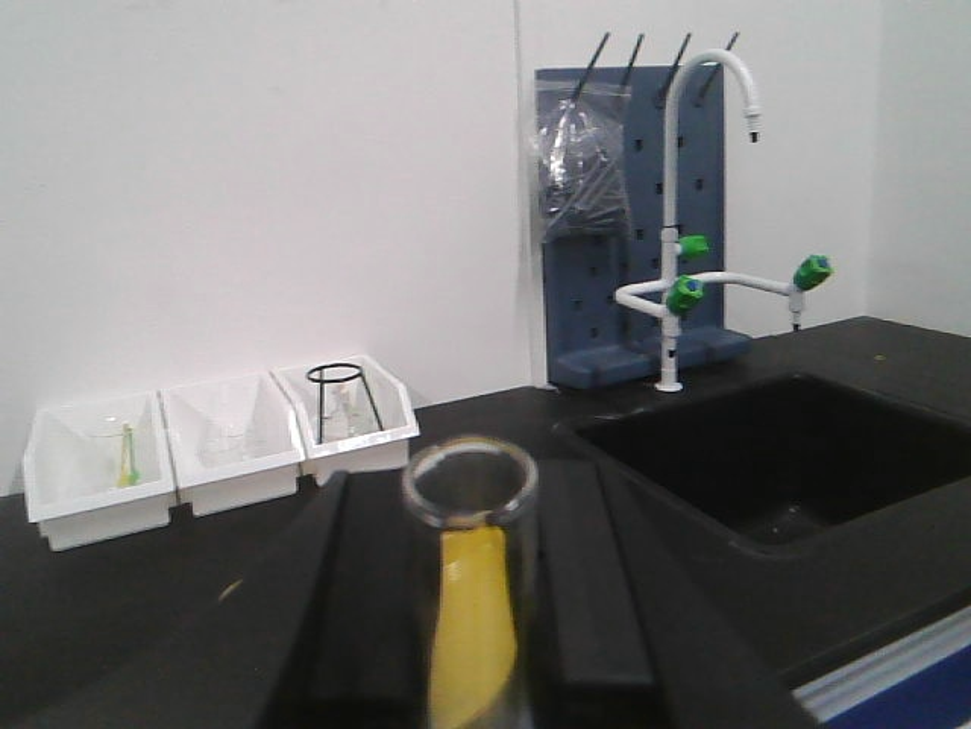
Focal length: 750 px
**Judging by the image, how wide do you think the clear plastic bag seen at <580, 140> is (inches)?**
5.9 in

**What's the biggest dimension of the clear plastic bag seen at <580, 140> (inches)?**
9.4 in

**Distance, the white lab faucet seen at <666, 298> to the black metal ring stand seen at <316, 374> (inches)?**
20.9 in

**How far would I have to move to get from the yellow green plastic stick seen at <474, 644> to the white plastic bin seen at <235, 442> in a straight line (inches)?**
43.0 in

